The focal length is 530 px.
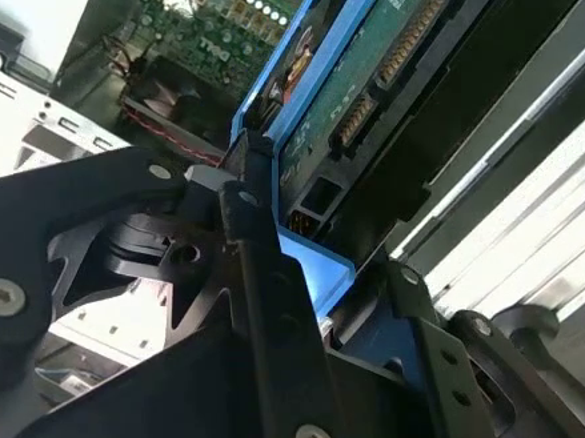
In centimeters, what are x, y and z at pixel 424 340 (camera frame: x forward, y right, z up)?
(10.0, 2.5, -2.3)

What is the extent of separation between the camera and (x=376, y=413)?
83 mm

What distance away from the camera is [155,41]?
0.42m

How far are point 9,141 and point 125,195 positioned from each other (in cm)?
46.8

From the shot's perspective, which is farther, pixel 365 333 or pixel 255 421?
pixel 365 333

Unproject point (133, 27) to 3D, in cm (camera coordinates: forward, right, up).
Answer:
(41.7, -12.7, 15.4)

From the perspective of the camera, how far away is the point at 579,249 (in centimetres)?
55.5

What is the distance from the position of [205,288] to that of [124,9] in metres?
0.35

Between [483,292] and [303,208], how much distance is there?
50.4 cm

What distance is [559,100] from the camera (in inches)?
11.38

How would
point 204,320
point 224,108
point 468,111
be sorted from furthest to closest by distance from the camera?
point 224,108
point 468,111
point 204,320

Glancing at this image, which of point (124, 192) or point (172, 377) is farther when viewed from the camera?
point (124, 192)

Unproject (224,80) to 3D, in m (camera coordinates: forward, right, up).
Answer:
(0.429, -0.056, 0.113)

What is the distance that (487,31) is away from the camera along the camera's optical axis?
0.358 feet

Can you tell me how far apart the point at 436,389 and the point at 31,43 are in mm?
290

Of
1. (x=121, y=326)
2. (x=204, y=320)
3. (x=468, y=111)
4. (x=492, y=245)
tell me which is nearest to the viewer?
(x=204, y=320)

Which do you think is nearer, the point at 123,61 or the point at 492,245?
the point at 123,61

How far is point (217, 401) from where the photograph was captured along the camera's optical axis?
0.235 ft

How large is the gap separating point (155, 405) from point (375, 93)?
0.267 ft

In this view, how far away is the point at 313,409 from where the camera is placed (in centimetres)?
6.9

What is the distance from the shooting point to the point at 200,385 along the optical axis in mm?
73

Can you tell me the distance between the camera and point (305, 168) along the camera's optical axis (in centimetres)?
13.1

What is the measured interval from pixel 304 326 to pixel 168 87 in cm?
29.9
